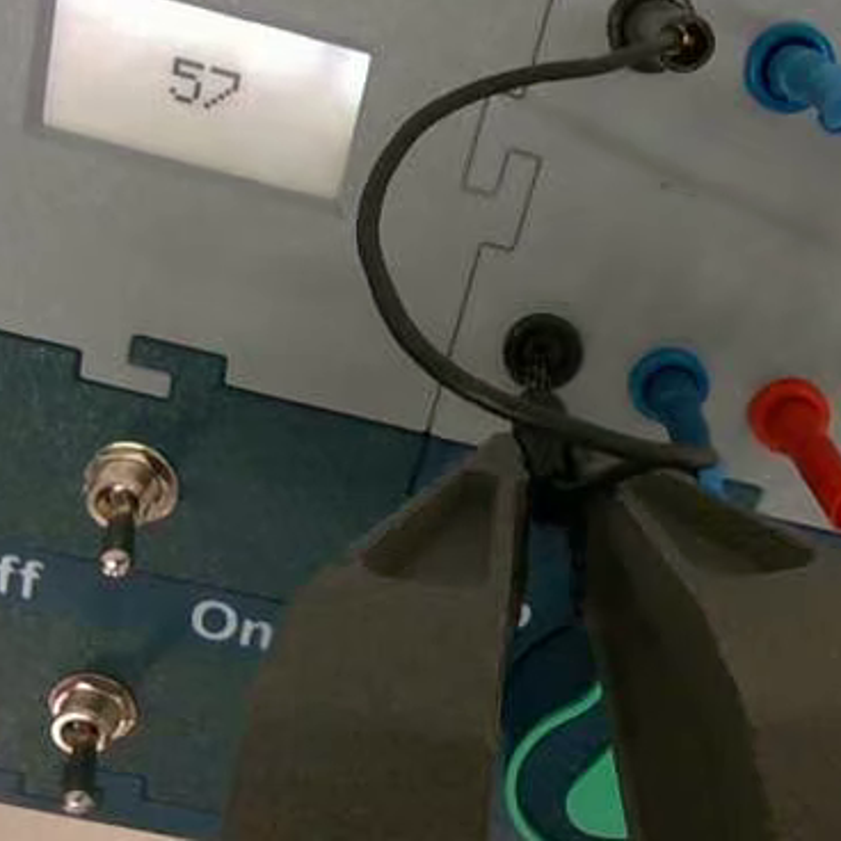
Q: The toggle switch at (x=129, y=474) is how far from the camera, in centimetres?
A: approximately 17.2 centimetres
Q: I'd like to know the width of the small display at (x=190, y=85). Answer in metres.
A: approximately 0.024 metres
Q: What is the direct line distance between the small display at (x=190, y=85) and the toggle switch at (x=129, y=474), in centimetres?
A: approximately 7.0 centimetres
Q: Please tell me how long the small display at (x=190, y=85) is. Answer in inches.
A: approximately 1.9 inches
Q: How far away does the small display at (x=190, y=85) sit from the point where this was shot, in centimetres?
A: approximately 15.4 centimetres
